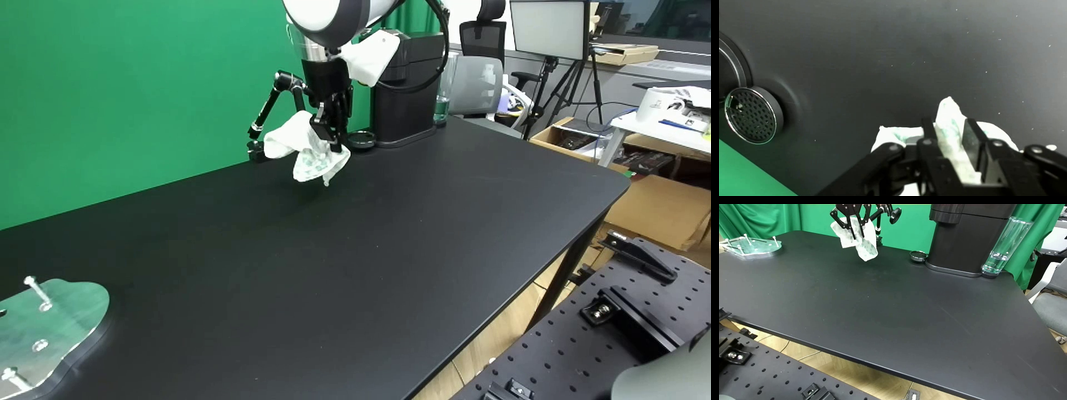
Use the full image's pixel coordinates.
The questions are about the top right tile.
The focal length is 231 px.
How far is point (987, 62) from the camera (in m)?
0.285
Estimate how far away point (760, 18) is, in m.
0.332
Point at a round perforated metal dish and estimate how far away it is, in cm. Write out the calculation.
Position in the image: (753, 115)
Edge pixels: (730, 92), (775, 134)
Size in pixels = sqrt((775 - 730)^2 + (134 - 92)^2) = 62 px
True size ≈ 8.9 cm
Depth = focal length * true size / size in pixels = 231 * 8.9 / 62 = 33.2 cm
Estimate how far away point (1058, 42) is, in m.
0.262
